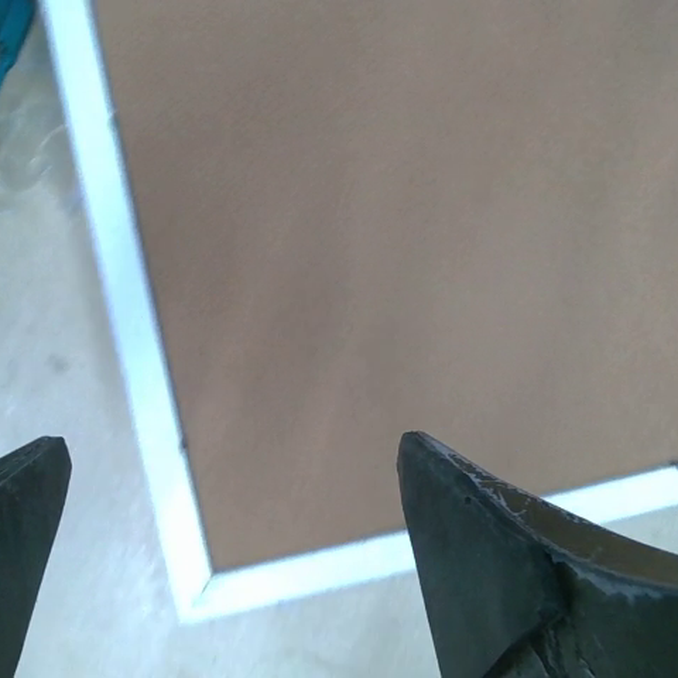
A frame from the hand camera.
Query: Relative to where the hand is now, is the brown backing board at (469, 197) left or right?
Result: right
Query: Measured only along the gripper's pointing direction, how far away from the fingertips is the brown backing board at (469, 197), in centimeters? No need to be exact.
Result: 15
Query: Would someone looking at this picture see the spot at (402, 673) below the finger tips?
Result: yes
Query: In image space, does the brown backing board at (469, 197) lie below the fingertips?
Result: no
